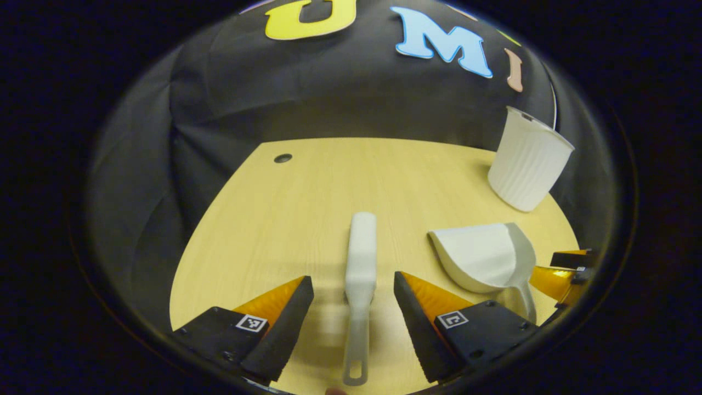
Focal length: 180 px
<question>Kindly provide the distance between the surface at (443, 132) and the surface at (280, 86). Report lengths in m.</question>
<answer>Somewhere around 0.480 m.</answer>
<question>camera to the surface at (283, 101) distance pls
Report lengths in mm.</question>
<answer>380 mm or so.</answer>
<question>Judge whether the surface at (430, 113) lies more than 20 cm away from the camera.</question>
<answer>yes</answer>
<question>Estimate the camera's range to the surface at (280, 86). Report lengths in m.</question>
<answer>Its depth is about 0.343 m.</answer>
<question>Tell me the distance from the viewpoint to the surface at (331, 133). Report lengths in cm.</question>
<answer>It's roughly 46.3 cm from the lens.</answer>
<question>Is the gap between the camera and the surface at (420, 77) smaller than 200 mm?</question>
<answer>no</answer>
